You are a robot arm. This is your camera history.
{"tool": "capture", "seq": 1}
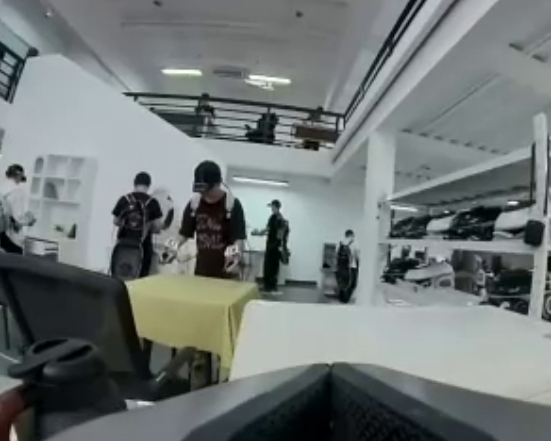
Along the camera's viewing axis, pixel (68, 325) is 2 feet out.
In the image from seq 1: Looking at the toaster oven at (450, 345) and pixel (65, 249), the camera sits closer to the toaster oven at (450, 345).
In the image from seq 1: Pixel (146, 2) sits 17 feet from the camera.
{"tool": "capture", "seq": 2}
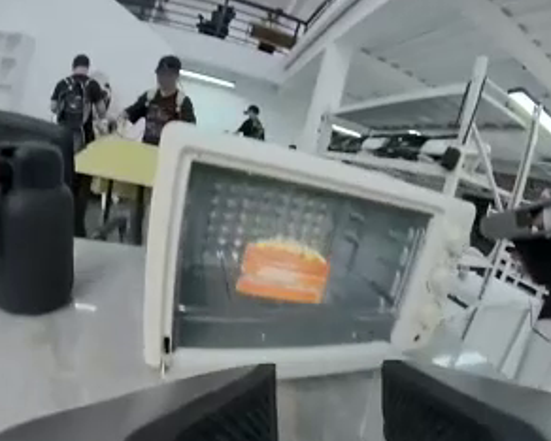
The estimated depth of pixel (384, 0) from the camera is 6 feet.
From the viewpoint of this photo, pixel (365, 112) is 7 feet away.
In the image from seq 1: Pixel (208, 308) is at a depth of 5 feet.
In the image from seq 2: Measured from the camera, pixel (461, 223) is 1 foot away.
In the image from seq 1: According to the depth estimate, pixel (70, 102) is 12 feet from the camera.
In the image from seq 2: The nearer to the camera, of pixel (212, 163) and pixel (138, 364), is pixel (212, 163).
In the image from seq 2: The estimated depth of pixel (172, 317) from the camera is 1 foot.
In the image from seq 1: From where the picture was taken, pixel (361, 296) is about 10 feet away.
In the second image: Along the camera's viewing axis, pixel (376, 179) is 1 foot out.
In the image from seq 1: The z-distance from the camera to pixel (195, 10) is 18 feet.
